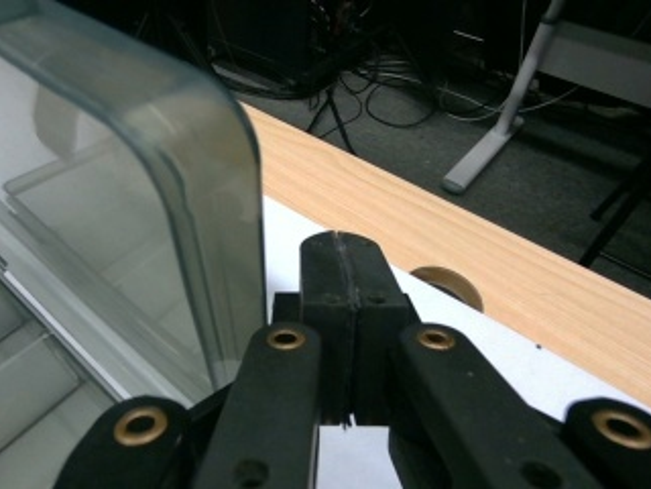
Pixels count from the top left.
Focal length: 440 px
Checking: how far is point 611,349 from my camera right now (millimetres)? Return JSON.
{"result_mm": 261}
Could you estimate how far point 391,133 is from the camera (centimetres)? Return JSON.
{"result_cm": 151.5}
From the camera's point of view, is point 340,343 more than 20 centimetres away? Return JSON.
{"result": false}
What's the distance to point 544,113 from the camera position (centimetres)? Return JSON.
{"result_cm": 168.0}
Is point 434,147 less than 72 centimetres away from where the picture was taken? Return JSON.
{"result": false}
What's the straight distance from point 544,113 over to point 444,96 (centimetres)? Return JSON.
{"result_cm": 36.7}
